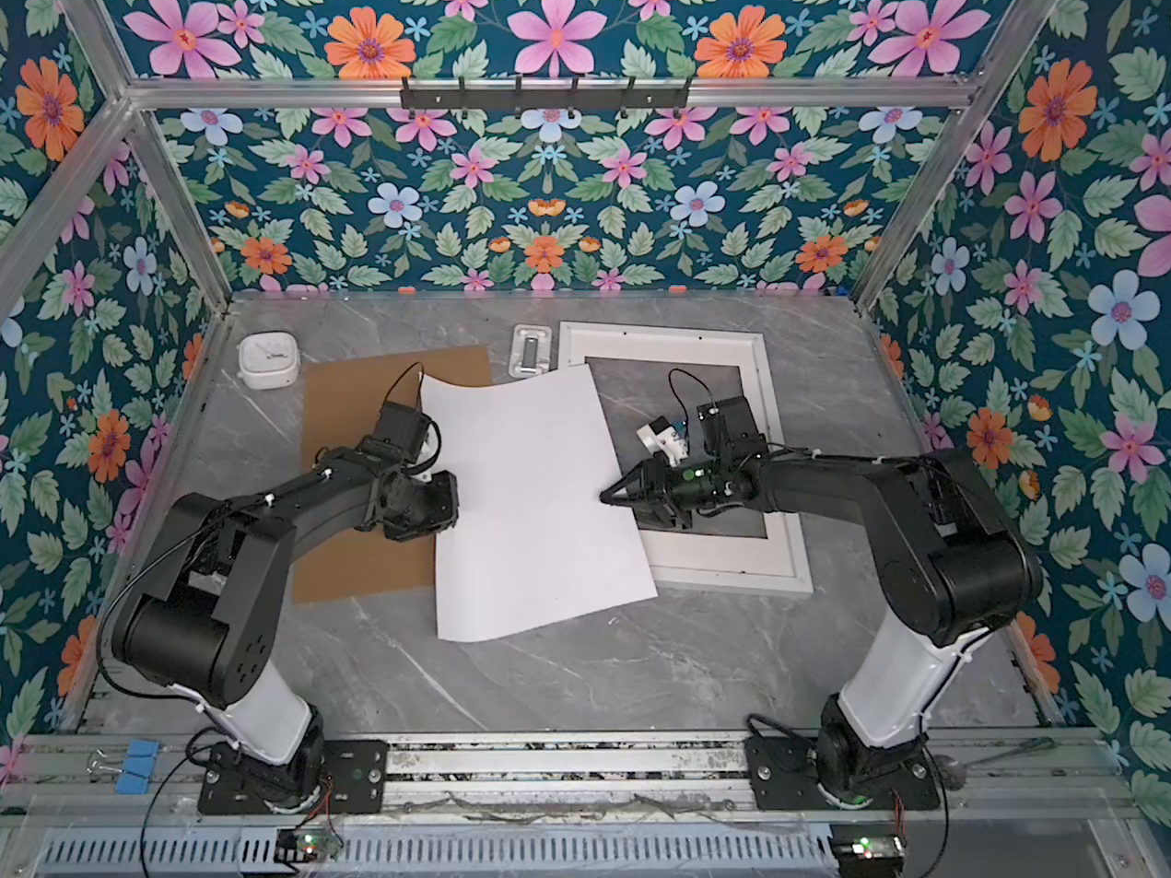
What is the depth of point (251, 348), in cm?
109.9
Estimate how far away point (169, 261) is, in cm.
111.2
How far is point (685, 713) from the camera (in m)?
0.799
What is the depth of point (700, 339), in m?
1.132
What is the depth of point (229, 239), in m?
1.163
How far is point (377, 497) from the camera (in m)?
0.682
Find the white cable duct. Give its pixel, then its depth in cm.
(797, 848), 71.1 cm
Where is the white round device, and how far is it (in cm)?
(265, 359), 109.4 cm
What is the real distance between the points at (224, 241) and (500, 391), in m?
0.551
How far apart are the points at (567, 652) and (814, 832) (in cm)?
31.3
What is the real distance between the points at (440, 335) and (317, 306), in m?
0.238
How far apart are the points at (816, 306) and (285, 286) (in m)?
0.972
